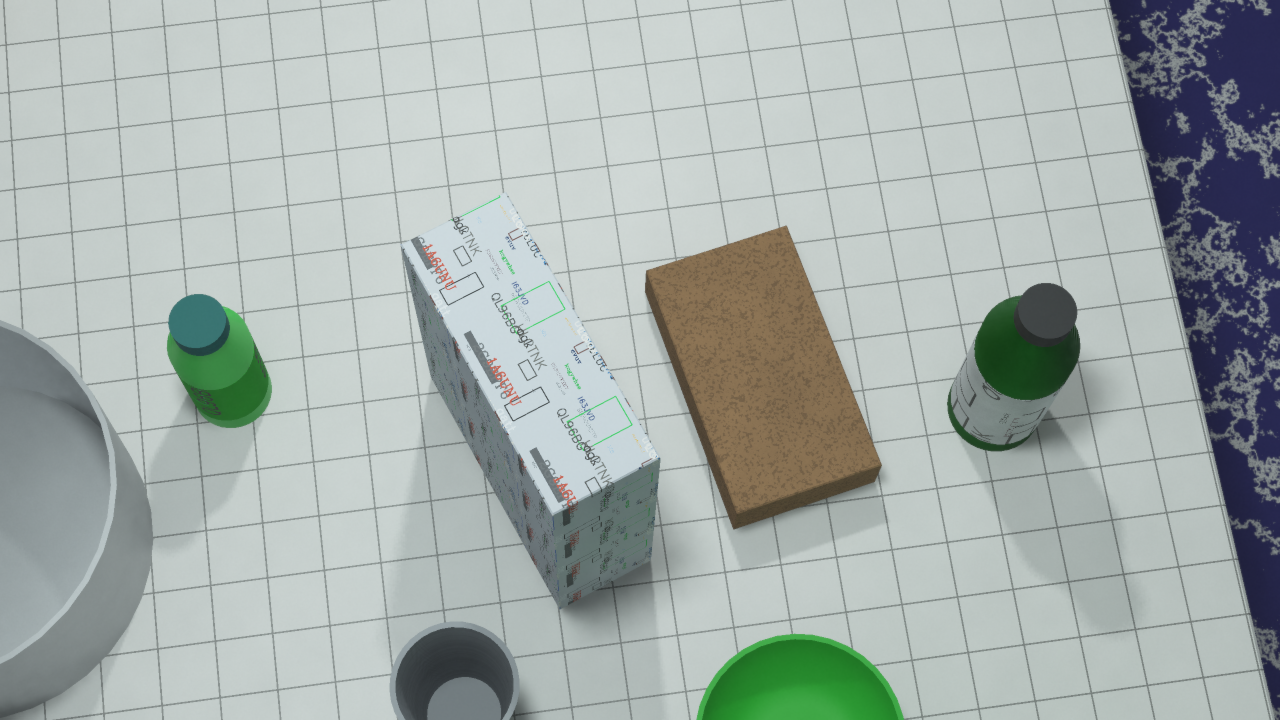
Tell me the distance between the camera and the bottle at (x=1015, y=368). Measure in meters. Round it.
=> Close to 1.2 metres.
Give the range difference of the spot at (x=728, y=593) relative to the box at (x=534, y=399). Measure in meters. Round it.
=> Depth difference is 0.2 metres.
From this vantage point, how far off is the spot at (x=583, y=380)? Measure in meters. Round it.
=> The depth is 1.1 metres.
Under 1.8 metres from the camera, the spot at (x=434, y=661)? Yes or no?
=> yes
What depth does the camera see the spot at (x=411, y=339) at? Measure in meters. Round it.
=> Roughly 1.3 metres.
i need the depth for the spot at (x=227, y=689)
Measure in meters. Round it.
=> Maybe 1.2 metres.
